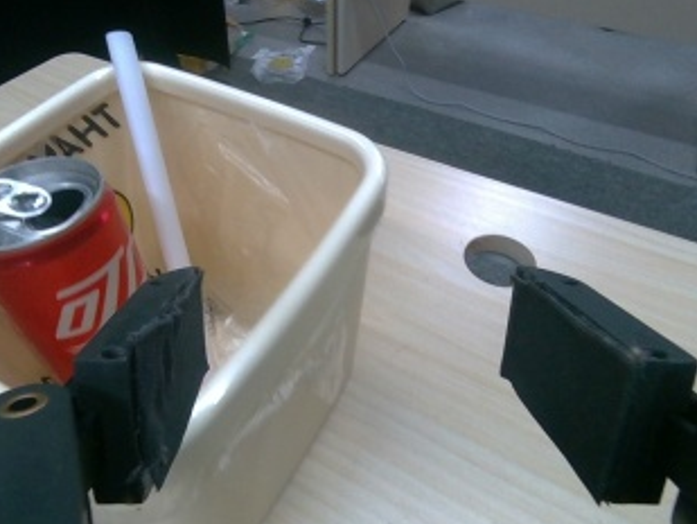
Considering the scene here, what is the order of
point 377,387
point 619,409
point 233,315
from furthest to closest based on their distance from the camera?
1. point 233,315
2. point 377,387
3. point 619,409

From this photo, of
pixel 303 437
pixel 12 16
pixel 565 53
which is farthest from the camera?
pixel 565 53

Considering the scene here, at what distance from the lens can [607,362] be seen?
0.238ft

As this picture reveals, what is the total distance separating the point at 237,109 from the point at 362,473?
19.4 centimetres

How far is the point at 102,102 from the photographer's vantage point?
234 mm

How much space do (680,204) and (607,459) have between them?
1596mm

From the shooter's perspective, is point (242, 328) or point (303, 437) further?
point (242, 328)

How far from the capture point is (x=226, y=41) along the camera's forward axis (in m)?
1.786

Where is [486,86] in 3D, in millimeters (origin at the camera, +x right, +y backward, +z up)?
(484, -1778, 620)

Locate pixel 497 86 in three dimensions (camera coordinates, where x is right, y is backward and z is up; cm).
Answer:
(52.3, -177.9, 62.0)

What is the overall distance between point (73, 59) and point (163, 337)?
0.609 metres

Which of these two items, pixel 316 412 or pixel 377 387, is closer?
pixel 316 412

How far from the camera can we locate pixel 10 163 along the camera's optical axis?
200 millimetres

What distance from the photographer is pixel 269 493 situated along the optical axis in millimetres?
232

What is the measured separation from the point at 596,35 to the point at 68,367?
2368 millimetres

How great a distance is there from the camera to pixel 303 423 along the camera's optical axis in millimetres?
230

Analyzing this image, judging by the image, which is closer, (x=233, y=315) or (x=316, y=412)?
(x=316, y=412)

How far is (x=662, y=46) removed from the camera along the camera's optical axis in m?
1.985

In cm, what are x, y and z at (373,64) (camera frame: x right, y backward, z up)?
(9.0, -186.8, 74.8)

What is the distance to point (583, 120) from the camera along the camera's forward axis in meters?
1.652

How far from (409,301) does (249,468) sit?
0.174 m

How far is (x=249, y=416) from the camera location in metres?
0.146

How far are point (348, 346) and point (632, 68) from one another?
2.067 metres
